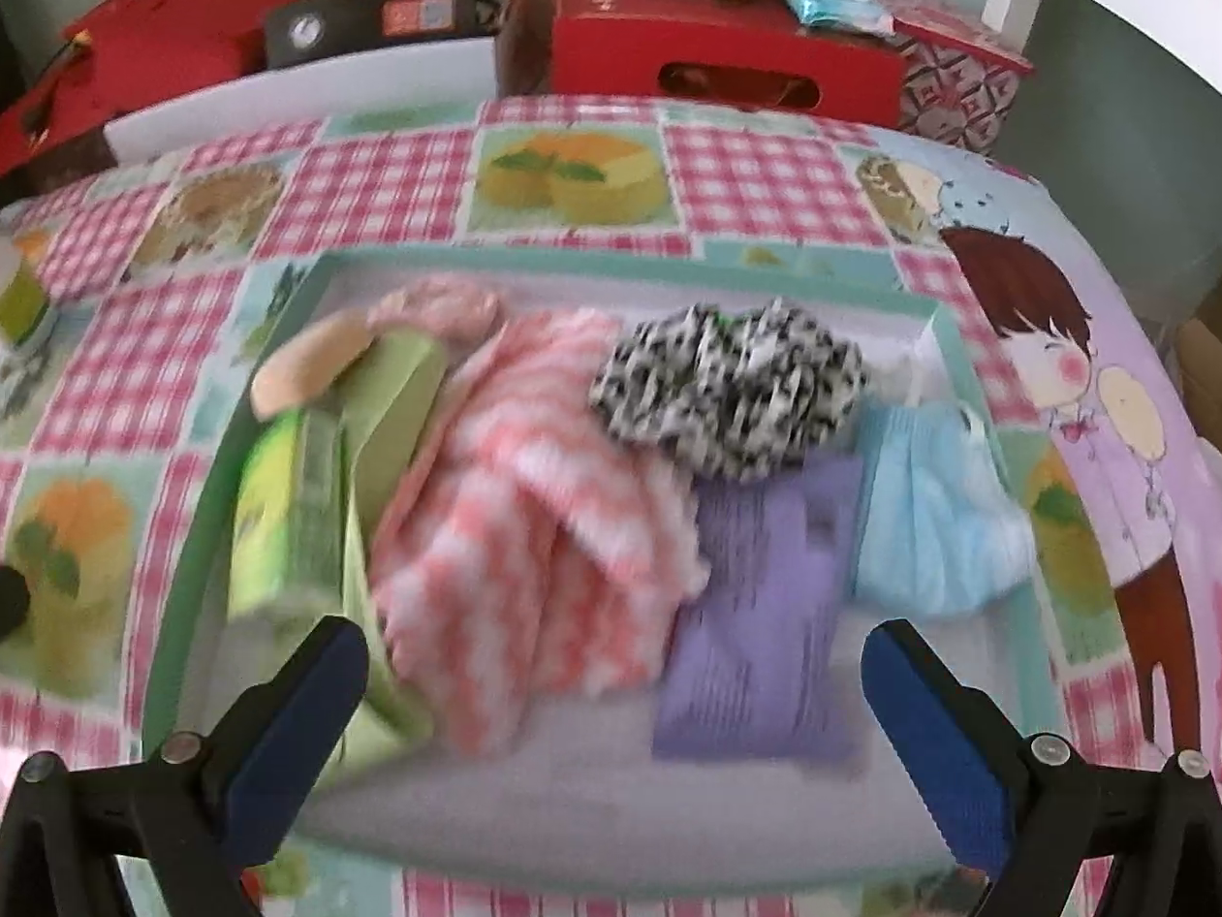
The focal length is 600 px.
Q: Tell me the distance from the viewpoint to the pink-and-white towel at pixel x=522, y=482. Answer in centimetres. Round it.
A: Approx. 16 cm.
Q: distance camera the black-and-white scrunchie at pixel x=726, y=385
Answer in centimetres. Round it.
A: Approx. 18 cm.
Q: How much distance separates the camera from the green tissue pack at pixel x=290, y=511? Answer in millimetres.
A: Approx. 157 mm.
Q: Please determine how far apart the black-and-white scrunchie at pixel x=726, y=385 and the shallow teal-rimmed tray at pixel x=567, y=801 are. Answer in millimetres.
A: Approx. 135 mm.
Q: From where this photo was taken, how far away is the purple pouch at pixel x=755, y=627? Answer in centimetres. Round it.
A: Approx. 17 cm.
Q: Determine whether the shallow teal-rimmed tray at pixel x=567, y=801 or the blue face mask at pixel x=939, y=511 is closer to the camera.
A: The shallow teal-rimmed tray.
